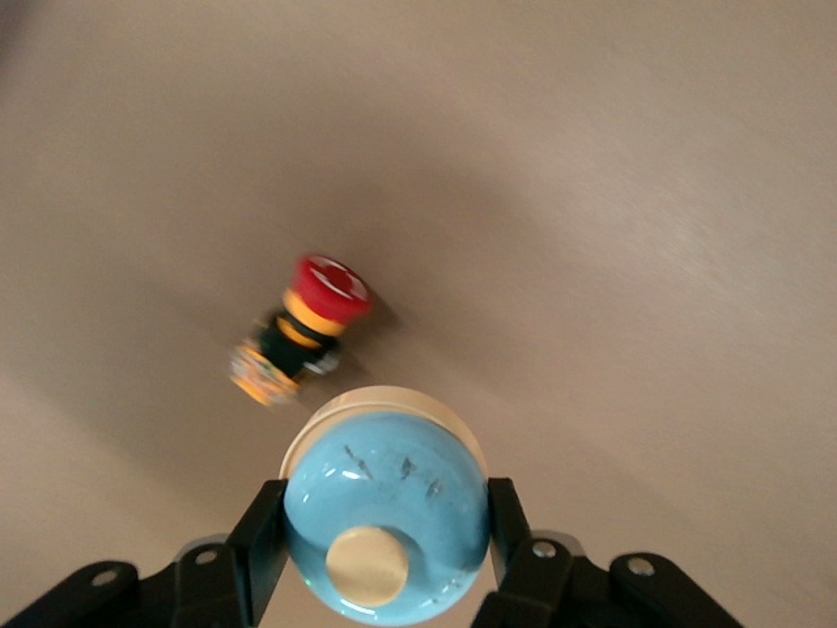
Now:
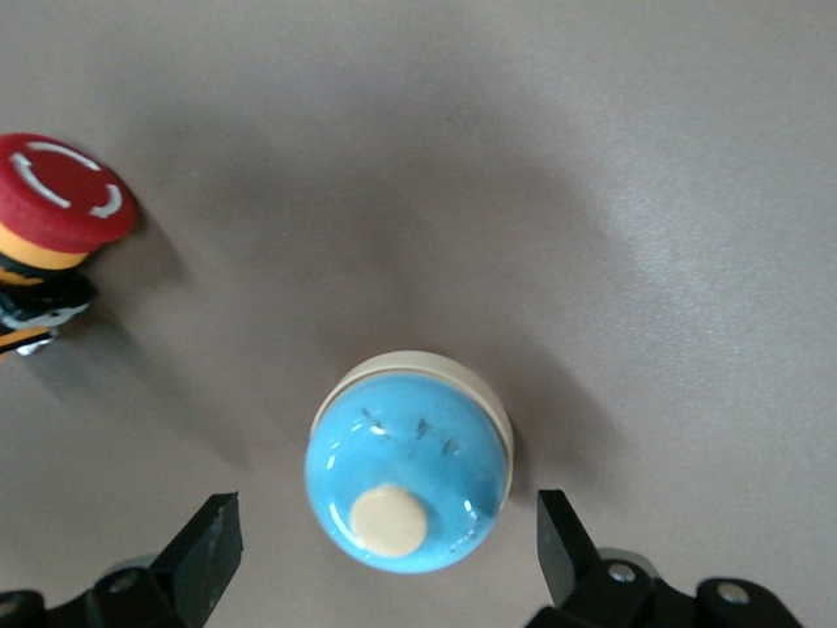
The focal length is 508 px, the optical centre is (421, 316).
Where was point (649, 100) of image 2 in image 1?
[682, 178]
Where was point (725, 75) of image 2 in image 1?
[725, 158]
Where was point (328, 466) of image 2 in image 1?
moved
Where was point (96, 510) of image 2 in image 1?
hidden
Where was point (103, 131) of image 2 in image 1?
[341, 244]
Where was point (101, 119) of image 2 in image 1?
[339, 237]
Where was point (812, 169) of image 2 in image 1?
[787, 203]
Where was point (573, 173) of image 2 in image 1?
[642, 226]
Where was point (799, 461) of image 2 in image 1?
[813, 378]
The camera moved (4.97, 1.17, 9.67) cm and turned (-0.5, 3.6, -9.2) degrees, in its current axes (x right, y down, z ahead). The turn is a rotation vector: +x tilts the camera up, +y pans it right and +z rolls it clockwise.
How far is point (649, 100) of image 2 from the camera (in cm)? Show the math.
In image 1: (682, 178)
Lens distortion: small
Corrected for the turn = (682, 178) rotated by (0.5, -3.6, 9.2) degrees = (662, 217)
Parallax in y = 217 − 100 = 117 px
Pixels from centre = 217 − 316 = -99 px
Depth = (focal length × move down − pixels from centre × move ahead) / parallax = (508 × 1.17 − (-99) × 9.67) / 117 = (594.36 − (-957.33)) / 117 = 1551.69 / 117 = 13.3 cm
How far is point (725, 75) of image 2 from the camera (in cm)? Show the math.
In image 1: (725, 158)
Lens distortion: small
Corrected for the turn = (725, 158) rotated by (0.5, -3.6, 9.2) degrees = (705, 205)
Parallax in y = 205 − 75 = 130 px
Pixels from centre = 205 − 316 = -111 px
Depth = (focal length × move down − pixels from centre × move ahead) / parallax = (508 × 1.17 − (-111) × 9.67) / 130 = (594.36 − (-1073.37)) / 130 = 1667.73 / 130 = 12.8 cm
